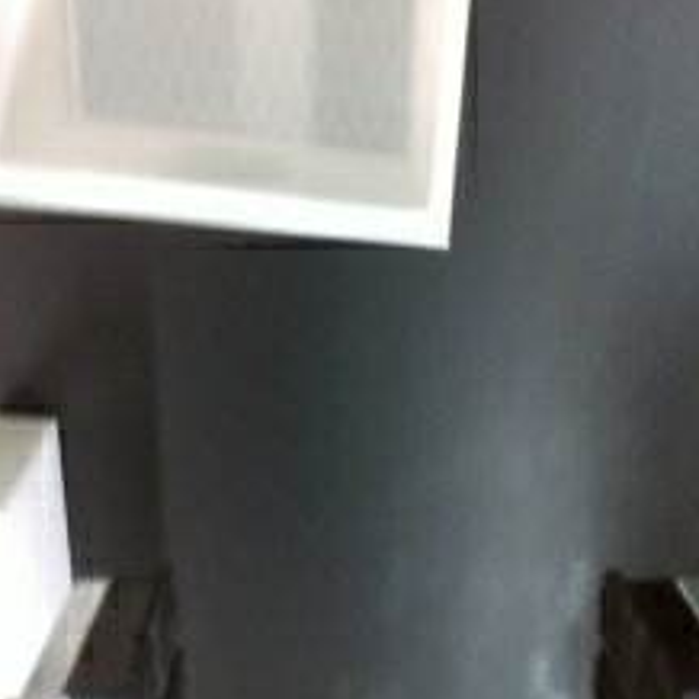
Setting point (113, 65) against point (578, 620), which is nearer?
point (113, 65)

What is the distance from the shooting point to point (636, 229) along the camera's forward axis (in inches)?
6.27

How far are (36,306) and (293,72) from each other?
9.1 cm

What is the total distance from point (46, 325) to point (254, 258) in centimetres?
6.7

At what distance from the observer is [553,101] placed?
15.1cm

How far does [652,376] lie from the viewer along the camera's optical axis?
0.169m

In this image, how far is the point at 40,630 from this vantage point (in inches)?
6.51

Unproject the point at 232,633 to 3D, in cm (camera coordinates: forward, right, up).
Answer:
(18.7, -4.3, -5.9)

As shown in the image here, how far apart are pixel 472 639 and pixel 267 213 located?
0.127 m

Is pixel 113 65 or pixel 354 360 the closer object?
pixel 113 65

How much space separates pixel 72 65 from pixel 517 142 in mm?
130

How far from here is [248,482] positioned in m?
0.174

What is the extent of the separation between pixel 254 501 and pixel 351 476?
0.034 m

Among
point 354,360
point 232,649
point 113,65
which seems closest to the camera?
point 113,65

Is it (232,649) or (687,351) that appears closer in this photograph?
(687,351)

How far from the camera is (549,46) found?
14.8cm

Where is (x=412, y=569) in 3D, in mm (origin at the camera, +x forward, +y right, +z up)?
(183, 23, -45)

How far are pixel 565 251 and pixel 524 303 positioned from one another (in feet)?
0.050

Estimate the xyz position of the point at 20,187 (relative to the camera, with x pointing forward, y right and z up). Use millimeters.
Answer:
(114, -73, 20)

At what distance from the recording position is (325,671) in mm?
191

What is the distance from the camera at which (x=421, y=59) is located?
14.6 centimetres

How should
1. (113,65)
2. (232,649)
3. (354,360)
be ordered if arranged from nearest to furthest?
1. (113,65)
2. (354,360)
3. (232,649)

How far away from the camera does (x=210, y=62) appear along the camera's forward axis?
14.5 cm
